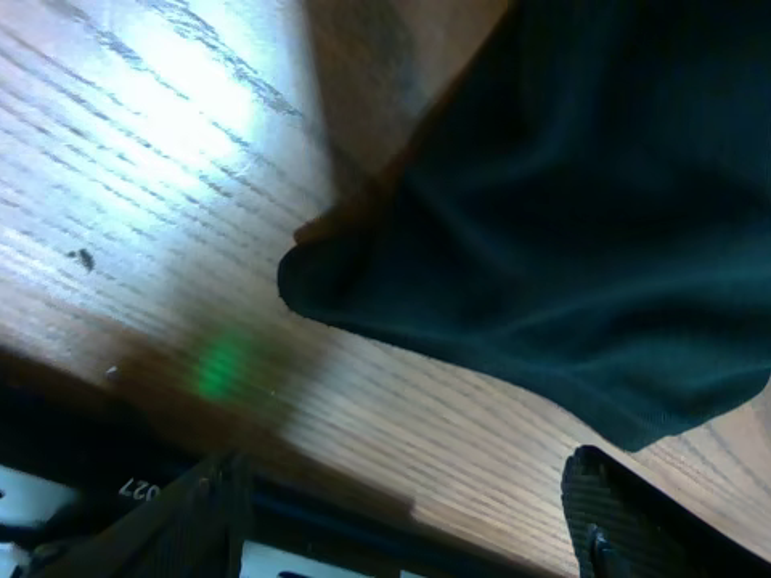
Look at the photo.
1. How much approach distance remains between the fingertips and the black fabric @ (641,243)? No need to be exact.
about 6 cm
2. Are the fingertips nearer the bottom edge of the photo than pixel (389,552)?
no
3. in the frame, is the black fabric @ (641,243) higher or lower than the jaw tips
higher
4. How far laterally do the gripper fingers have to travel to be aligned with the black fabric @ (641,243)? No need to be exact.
7 cm right
